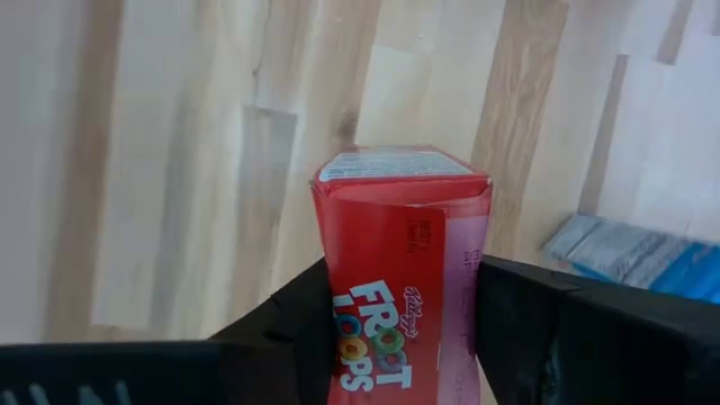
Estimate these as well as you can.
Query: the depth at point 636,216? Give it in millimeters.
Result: 297 millimeters
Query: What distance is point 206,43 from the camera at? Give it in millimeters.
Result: 265 millimeters
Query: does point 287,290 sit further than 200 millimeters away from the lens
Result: no
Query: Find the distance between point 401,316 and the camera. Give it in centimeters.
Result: 8.3 centimeters
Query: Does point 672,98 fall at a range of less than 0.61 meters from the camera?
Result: yes
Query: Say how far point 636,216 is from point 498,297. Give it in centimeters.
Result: 29.6 centimeters
